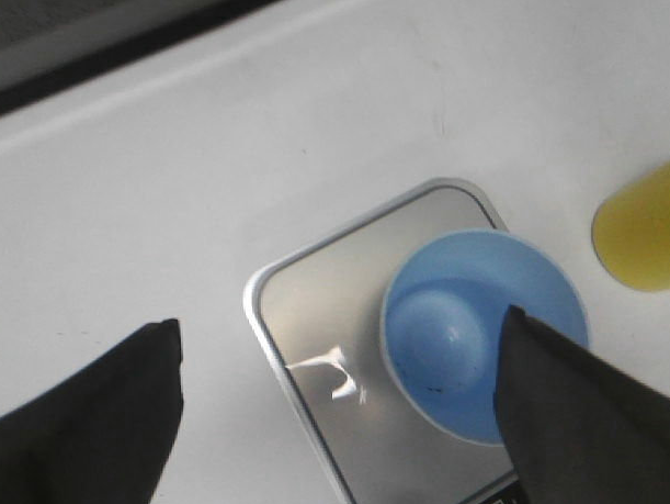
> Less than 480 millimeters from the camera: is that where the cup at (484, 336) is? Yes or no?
Yes.
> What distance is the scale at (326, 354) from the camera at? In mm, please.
269 millimeters.
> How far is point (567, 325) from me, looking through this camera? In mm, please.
206 millimeters.
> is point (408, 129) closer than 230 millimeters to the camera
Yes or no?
No.
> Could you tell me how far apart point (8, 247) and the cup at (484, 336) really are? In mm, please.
265 millimeters.
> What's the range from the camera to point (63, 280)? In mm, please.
306 millimeters.
